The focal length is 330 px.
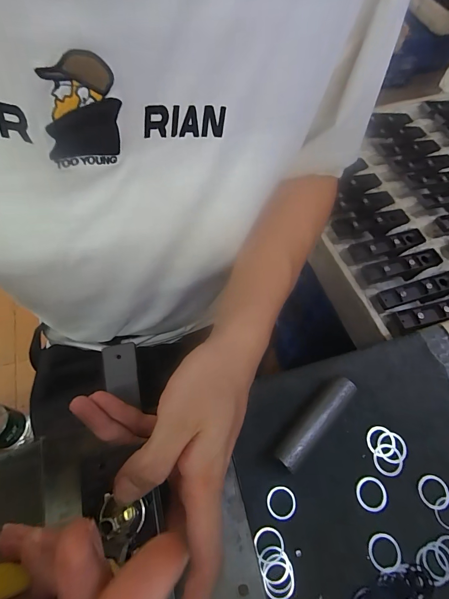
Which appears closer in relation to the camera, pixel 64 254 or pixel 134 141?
pixel 134 141

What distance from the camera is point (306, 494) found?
27.7 centimetres

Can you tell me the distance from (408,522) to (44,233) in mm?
361

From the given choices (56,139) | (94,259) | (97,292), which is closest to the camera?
(56,139)

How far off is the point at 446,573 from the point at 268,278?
270mm

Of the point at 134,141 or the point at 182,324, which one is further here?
the point at 182,324

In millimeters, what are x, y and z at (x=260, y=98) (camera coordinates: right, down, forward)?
(23, -131, 216)

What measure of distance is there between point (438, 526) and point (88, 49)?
0.41 metres

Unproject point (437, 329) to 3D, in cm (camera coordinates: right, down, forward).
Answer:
(22.5, 3.2, 35.0)

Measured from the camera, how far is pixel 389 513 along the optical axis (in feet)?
0.90

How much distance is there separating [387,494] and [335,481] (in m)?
0.04

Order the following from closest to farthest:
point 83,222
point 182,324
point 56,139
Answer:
point 56,139
point 83,222
point 182,324

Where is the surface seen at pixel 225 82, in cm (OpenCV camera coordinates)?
(0.0, -13.1, 20.0)

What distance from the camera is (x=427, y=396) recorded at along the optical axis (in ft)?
1.04

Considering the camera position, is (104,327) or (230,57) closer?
(230,57)

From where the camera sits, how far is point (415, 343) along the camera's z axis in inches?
13.39

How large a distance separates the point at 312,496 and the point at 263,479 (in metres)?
0.04

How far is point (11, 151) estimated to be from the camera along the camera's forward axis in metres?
0.18

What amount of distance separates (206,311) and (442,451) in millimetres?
275

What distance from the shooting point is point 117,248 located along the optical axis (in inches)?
10.29

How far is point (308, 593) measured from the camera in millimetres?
249

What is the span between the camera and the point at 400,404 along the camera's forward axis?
31.5 centimetres

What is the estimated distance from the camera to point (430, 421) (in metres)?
0.31
